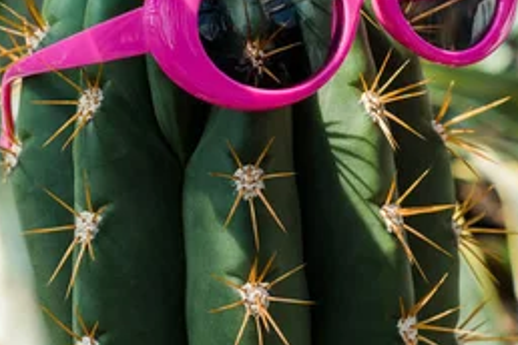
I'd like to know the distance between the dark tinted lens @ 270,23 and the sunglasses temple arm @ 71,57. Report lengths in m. Estimated: 0.062 m.
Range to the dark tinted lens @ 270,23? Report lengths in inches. It's roughly 23.4 in from the lens.
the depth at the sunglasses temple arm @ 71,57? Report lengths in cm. The depth is 59.9 cm.
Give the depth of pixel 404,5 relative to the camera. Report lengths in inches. About 24.9 in from the camera.
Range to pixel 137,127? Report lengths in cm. Estimated at 60.1 cm.
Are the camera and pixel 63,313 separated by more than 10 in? Yes.
